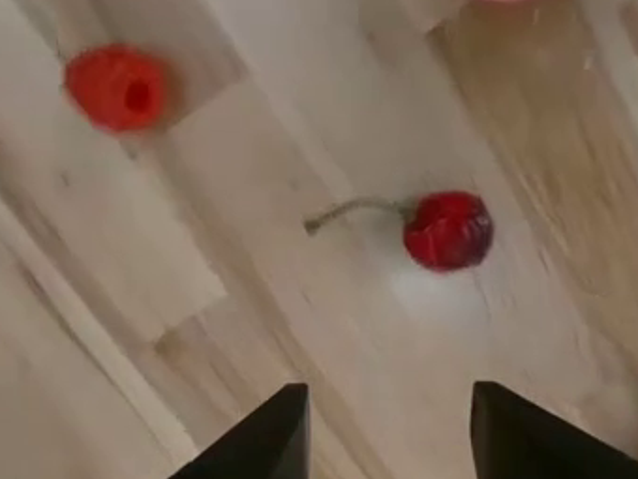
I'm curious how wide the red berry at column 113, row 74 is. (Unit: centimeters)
2.4 cm

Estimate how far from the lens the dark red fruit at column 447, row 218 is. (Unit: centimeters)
16.3 cm

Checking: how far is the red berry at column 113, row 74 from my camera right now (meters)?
0.154 m

